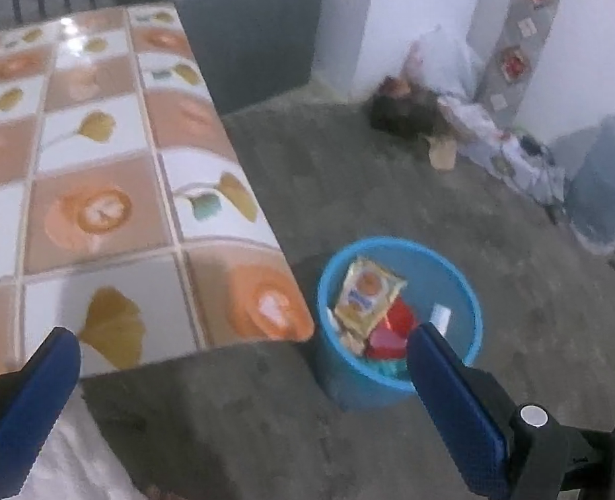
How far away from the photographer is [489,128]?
1.213 metres

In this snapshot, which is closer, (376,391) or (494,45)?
(376,391)

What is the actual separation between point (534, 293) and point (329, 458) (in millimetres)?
668

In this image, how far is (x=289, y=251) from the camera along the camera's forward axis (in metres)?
0.892

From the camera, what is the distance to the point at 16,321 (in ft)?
0.611

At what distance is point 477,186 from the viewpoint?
1.178m

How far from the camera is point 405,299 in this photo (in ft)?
2.279

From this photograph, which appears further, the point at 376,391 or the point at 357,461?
the point at 357,461

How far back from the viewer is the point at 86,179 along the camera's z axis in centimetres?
26.6

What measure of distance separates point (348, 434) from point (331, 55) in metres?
1.216

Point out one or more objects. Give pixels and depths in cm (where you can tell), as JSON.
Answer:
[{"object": "dark cabinet", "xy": [253, 43], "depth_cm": 108.3}, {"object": "blue bin", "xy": [396, 387], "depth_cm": 50.7}, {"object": "water jug", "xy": [614, 182]}, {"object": "yellow packet", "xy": [367, 295], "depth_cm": 61.0}]

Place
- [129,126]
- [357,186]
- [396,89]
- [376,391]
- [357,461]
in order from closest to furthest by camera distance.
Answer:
[129,126] < [376,391] < [357,461] < [357,186] < [396,89]

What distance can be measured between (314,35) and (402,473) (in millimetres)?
1278

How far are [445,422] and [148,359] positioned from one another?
15.4 cm

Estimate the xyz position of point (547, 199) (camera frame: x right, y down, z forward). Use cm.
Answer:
(78.1, -14.4, 114.8)

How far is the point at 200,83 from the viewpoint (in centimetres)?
40.3

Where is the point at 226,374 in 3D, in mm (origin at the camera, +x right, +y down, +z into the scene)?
(-136, 220, 688)

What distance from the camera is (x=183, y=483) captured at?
21.72 inches
